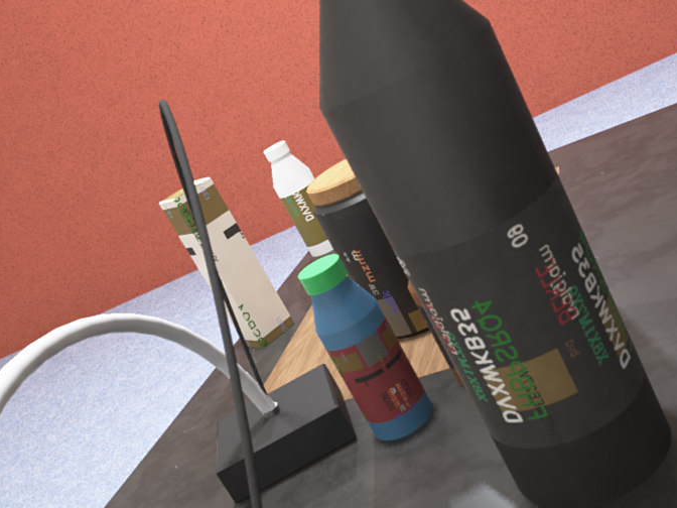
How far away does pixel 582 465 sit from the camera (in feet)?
1.310

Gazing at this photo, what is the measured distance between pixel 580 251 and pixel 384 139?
11.0cm

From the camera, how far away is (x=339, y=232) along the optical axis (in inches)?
26.21

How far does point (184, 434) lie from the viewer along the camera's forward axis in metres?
0.745

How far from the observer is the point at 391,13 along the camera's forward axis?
34.7cm

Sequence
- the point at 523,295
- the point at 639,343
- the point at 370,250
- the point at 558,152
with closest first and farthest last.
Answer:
the point at 523,295, the point at 639,343, the point at 370,250, the point at 558,152

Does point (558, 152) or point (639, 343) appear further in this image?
point (558, 152)

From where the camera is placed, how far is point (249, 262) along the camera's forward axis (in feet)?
2.755

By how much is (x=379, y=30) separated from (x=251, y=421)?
14.13 inches

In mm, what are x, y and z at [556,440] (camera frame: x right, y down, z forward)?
(106, 91, 397)

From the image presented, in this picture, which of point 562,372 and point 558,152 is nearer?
point 562,372

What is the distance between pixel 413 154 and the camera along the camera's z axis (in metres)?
0.354

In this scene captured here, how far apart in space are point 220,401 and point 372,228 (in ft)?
0.798

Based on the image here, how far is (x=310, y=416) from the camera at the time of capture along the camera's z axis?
0.577 m

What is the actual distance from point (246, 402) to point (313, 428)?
17.8 cm

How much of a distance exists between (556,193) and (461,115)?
6.4cm

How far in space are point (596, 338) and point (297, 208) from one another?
2.214 feet

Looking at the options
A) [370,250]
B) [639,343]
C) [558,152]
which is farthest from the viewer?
[558,152]

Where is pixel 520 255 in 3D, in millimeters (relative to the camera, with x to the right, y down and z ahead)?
(81, 1, 367)

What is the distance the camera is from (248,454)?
0.833 feet

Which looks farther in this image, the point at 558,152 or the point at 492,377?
the point at 558,152

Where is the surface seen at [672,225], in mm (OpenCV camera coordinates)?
(262, -23, 641)

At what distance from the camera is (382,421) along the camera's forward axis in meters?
0.555
